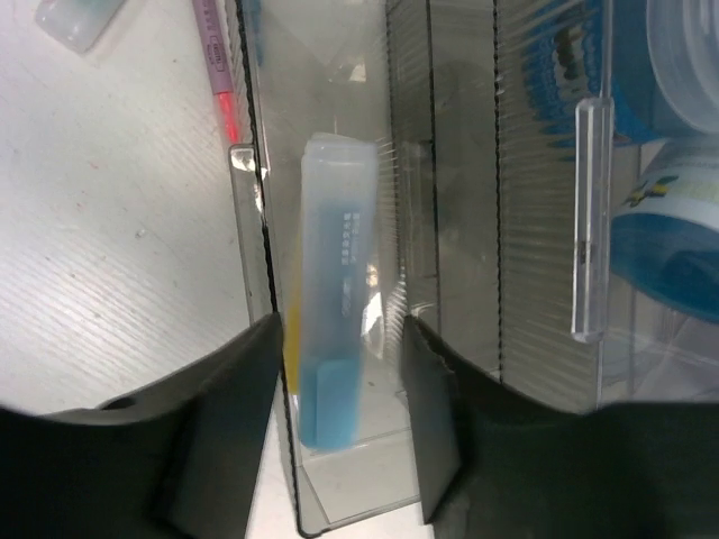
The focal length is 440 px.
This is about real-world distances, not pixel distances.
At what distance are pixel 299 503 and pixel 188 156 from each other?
0.592ft

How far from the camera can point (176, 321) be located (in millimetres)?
247

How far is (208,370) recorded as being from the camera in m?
0.094

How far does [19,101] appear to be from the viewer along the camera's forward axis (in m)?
0.208

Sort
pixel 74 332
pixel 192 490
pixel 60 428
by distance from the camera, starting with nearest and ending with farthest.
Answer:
1. pixel 60 428
2. pixel 192 490
3. pixel 74 332

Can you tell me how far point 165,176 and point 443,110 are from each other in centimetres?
16.9

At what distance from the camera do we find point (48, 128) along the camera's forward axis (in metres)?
0.213

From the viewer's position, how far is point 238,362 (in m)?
0.099

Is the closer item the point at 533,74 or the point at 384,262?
the point at 533,74

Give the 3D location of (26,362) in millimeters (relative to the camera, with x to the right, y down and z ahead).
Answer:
(-173, 45, 226)

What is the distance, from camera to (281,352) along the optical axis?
0.149 meters

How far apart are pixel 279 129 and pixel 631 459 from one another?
24.5 cm

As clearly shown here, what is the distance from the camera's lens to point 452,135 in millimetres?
280

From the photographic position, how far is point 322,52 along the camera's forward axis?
0.248 metres

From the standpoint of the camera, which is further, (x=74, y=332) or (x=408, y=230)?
(x=408, y=230)

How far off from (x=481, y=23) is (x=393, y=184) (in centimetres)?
11.5

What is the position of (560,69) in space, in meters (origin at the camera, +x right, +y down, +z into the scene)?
(0.072, -0.075, 0.157)
